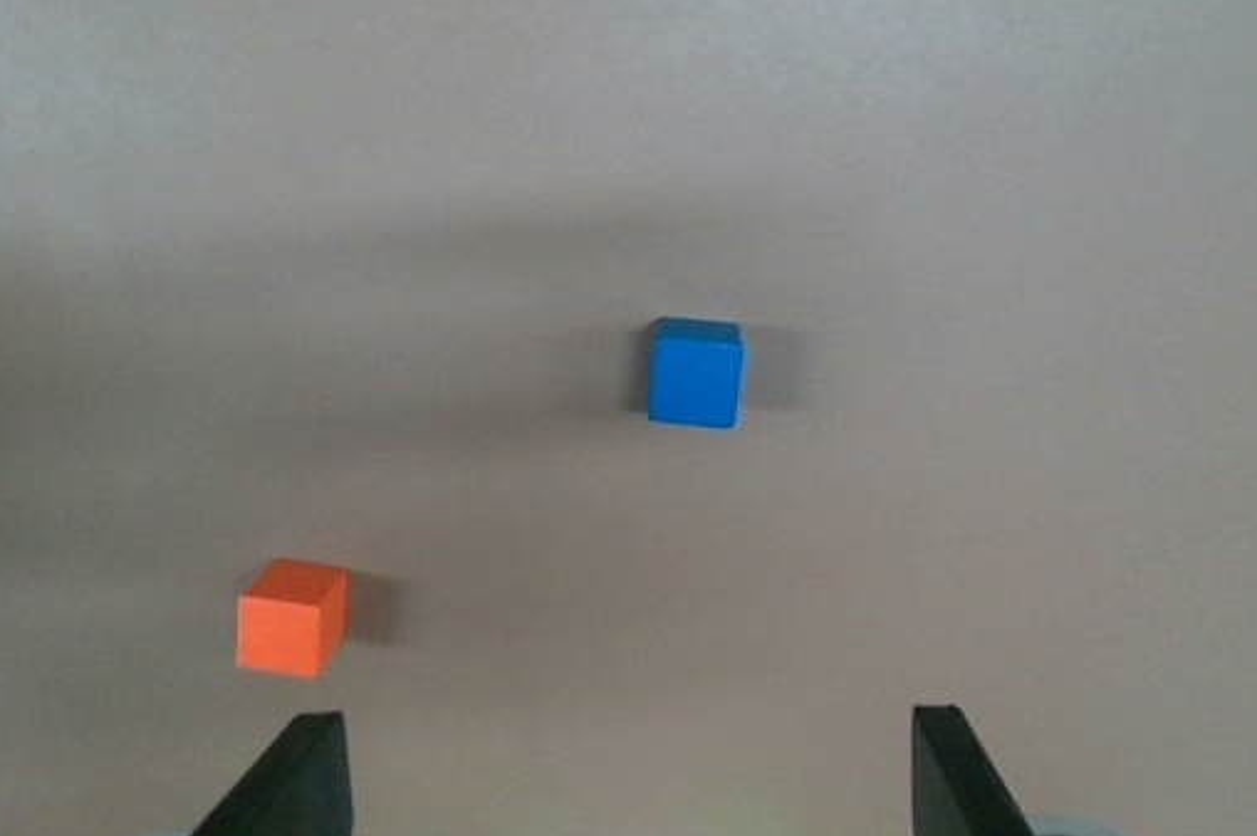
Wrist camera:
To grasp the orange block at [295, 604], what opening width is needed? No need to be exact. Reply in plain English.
About 64 millimeters across.

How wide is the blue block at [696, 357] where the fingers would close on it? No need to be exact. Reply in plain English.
About 49 millimeters, judging by the image.

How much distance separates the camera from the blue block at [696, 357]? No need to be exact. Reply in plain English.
It's 527 millimeters away.

